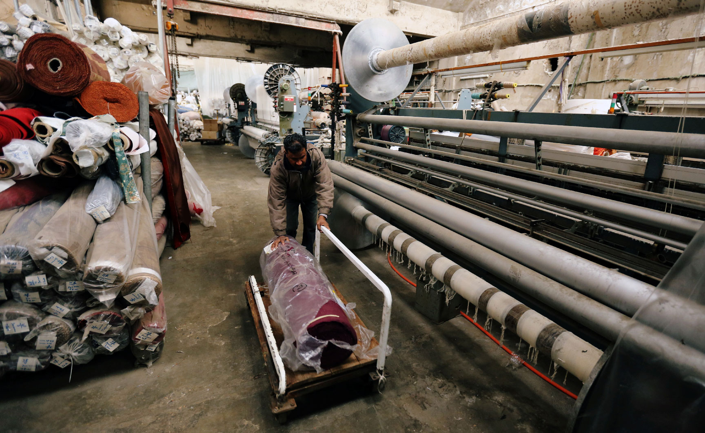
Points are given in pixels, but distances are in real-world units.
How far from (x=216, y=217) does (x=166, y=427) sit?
9.74 ft

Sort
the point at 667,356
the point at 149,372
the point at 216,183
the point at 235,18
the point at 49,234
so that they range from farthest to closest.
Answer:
1. the point at 235,18
2. the point at 216,183
3. the point at 149,372
4. the point at 49,234
5. the point at 667,356

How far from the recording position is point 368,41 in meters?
2.82

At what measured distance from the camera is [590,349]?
116 cm

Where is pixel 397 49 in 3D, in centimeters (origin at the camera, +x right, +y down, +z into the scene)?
(35, -127, 251)

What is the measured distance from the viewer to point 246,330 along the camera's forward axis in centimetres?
219

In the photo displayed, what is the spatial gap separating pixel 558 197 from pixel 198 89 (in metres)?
15.9

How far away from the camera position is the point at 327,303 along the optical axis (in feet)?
4.99

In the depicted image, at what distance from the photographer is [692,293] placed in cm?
72

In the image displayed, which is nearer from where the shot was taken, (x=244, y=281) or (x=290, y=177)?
(x=290, y=177)

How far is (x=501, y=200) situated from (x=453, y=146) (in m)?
0.84

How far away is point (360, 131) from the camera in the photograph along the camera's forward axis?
11.0 feet

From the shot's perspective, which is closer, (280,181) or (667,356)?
(667,356)

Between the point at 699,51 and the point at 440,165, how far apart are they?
20.0 ft

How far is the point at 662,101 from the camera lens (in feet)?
15.7

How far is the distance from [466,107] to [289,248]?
365 centimetres

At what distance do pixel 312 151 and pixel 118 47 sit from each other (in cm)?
298

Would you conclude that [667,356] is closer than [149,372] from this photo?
Yes

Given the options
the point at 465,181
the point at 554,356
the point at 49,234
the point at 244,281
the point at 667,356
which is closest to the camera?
the point at 667,356

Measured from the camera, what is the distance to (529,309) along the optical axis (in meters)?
1.40

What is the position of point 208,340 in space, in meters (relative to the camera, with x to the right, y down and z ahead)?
(-0.90, 0.78, 2.07)

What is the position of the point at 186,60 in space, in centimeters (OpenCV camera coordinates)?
(-756, -710, 1503)

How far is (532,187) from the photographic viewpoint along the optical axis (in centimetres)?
162
